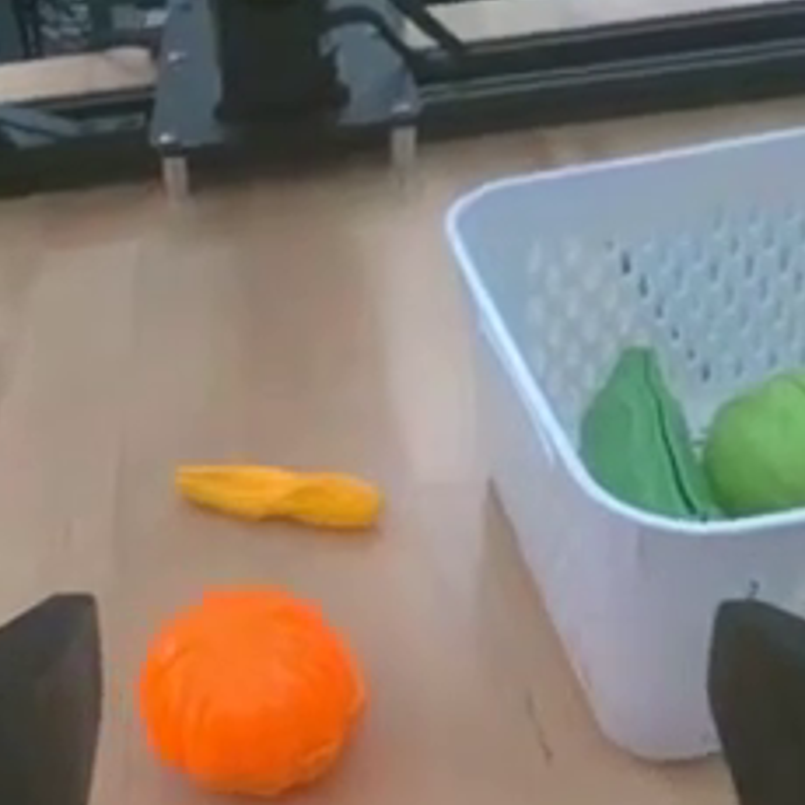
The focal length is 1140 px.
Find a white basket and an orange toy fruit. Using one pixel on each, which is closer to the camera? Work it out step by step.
White basket: at (761, 253), depth: about 33.9 cm
Orange toy fruit: at (250, 694), depth: about 25.9 cm
Compare the depths: 25.9 < 33.9
Closer: orange toy fruit
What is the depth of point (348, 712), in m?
0.267
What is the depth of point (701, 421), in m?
0.362
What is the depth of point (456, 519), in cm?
34.3
